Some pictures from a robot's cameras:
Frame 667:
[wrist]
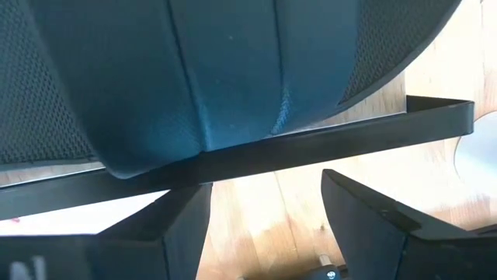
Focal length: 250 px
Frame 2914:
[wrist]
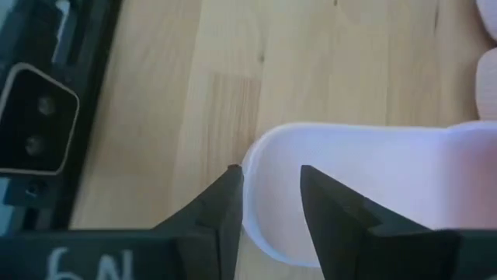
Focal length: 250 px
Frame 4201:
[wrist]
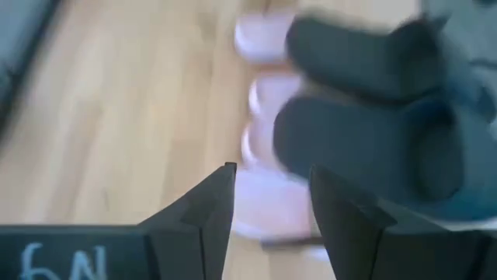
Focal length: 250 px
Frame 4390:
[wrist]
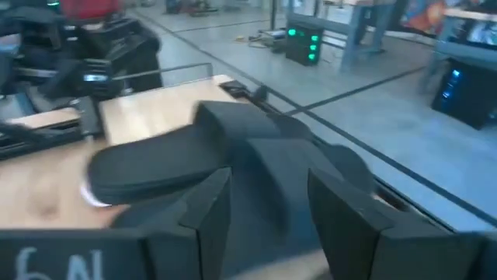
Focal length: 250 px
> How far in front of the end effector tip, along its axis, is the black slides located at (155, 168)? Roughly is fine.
121 mm
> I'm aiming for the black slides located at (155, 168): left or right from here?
Left
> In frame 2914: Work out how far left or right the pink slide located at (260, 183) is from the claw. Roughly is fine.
4 mm left
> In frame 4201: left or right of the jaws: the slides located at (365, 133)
Right
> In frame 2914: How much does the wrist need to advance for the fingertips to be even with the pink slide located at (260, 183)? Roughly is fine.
27 mm
